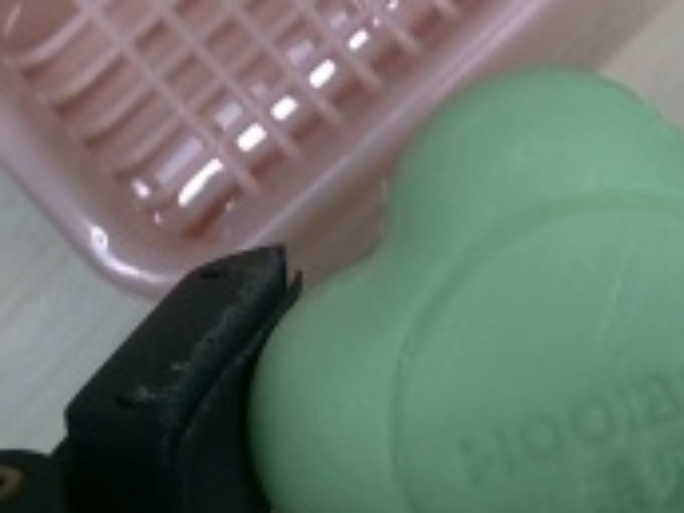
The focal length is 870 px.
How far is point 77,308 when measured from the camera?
18.5 centimetres

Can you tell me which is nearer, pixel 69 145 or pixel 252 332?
pixel 252 332

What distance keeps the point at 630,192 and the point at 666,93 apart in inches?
4.33

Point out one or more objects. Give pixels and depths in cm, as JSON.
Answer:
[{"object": "green soap", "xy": [594, 411], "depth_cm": 6.9}]

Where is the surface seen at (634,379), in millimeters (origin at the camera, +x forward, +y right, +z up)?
(69, 24, -10)

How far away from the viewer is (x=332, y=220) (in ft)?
0.50

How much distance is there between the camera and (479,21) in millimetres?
142

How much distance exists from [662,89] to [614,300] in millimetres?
114

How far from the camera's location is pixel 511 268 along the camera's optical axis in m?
0.07

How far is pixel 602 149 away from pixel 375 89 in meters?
0.10

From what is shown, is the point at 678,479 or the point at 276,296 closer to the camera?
the point at 678,479

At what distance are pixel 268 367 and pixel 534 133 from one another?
3.1 centimetres

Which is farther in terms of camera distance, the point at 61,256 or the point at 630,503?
the point at 61,256

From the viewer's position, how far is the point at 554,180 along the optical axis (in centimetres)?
7.0

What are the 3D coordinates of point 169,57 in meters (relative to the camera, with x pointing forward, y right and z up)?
(0.175, -0.033, 0.039)

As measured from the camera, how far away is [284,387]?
3.04 inches

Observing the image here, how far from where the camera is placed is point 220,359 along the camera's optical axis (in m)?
0.08

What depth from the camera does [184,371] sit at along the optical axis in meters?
0.07
